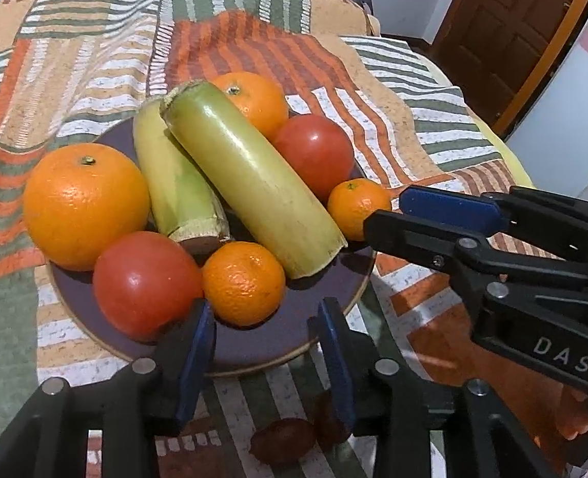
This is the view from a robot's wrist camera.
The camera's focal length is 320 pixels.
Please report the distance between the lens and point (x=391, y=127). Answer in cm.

It's 24.6 cm away.

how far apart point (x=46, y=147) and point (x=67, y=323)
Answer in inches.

Best guess: 5.3 in.

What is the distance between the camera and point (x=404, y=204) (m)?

Depth: 0.159 m.

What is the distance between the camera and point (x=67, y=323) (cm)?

Maybe 12.7 cm.

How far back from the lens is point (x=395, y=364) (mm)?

It's 79 mm away.

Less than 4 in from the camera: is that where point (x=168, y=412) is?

Yes.

